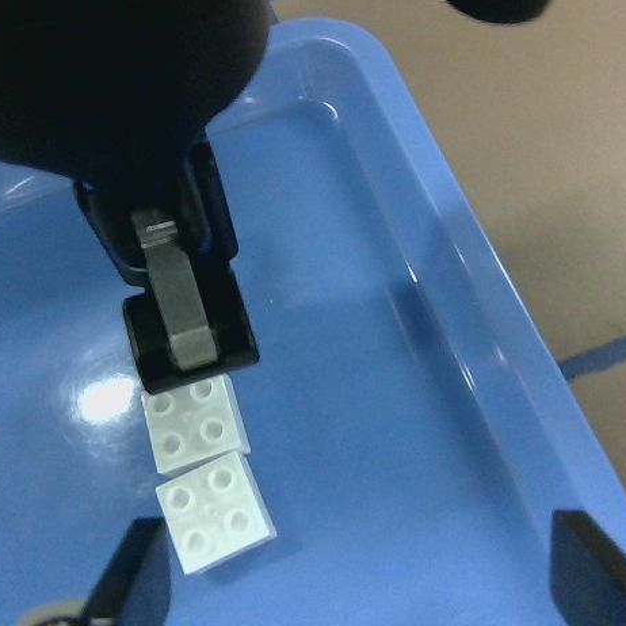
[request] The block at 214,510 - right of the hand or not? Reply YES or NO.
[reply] NO
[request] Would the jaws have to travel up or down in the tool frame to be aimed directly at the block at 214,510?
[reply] down
